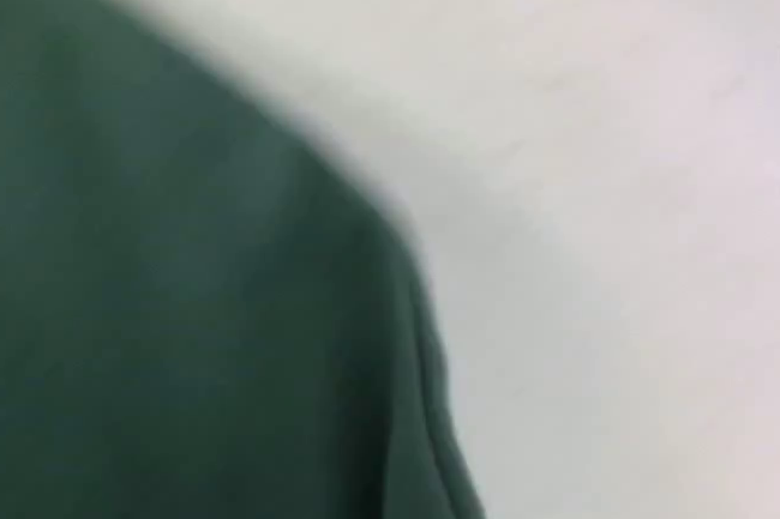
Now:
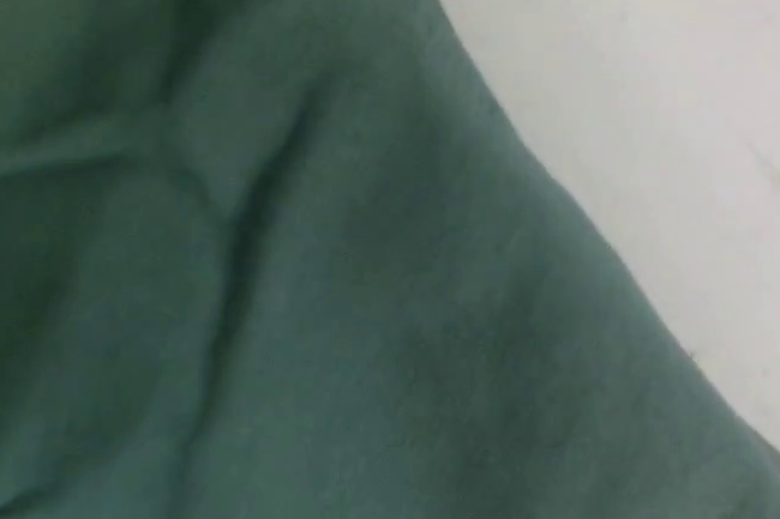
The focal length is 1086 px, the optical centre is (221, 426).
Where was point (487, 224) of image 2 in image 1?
out of view
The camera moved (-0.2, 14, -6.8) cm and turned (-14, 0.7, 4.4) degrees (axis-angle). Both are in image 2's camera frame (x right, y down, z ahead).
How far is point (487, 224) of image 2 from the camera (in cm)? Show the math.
In image 1: out of view, so can't triangulate
Depth ≈ 19.2 cm
